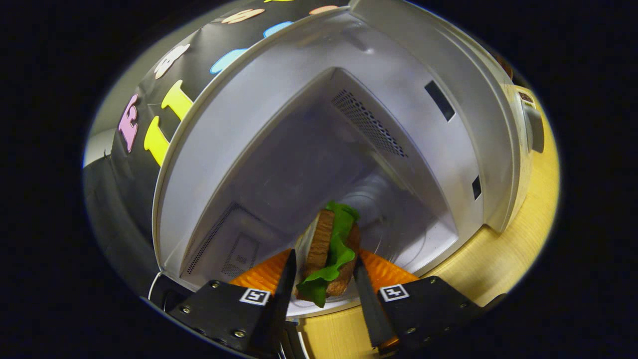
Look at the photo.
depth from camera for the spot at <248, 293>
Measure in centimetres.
5.3 cm
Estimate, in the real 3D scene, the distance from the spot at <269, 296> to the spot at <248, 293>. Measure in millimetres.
10 mm
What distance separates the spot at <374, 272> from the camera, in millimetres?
82 mm
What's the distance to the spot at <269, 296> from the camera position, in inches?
2.2 in
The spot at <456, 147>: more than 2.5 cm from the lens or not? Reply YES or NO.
YES
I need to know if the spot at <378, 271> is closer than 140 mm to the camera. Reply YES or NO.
YES
